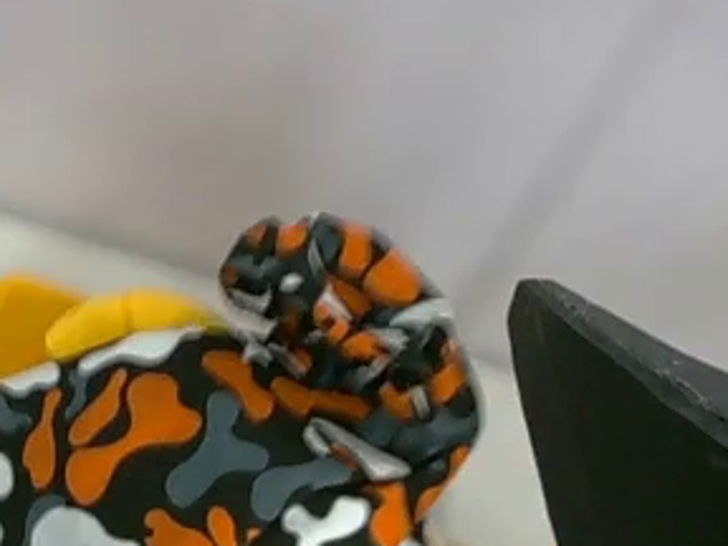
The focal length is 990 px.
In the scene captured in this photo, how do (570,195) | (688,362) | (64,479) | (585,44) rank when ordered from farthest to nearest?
(570,195), (585,44), (64,479), (688,362)

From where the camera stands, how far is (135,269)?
763 millimetres

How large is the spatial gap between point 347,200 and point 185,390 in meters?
0.290

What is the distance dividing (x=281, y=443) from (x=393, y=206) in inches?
12.07

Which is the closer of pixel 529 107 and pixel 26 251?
pixel 529 107

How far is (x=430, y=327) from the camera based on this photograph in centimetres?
46.2

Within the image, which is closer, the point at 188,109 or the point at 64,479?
the point at 64,479

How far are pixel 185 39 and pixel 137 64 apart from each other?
0.043 meters

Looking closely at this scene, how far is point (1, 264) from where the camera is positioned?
0.724 meters

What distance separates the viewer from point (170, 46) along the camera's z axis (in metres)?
0.621

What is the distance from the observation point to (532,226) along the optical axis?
70.5 cm

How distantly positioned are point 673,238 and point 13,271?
474 millimetres

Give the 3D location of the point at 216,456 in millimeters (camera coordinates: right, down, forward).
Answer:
(-65, 78, 425)

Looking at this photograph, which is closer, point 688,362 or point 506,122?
point 688,362

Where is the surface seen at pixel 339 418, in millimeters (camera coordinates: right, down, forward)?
(-13, 65, 455)

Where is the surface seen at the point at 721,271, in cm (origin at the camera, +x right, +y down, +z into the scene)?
(24.3, -0.3, 71.8)

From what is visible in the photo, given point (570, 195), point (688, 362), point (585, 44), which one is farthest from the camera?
point (570, 195)

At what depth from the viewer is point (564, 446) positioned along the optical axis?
132mm

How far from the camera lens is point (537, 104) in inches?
24.60

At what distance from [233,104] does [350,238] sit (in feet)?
0.746

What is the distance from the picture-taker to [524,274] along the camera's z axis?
0.744 meters

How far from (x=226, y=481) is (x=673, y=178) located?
14.97 inches

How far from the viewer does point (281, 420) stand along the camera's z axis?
44.1 cm
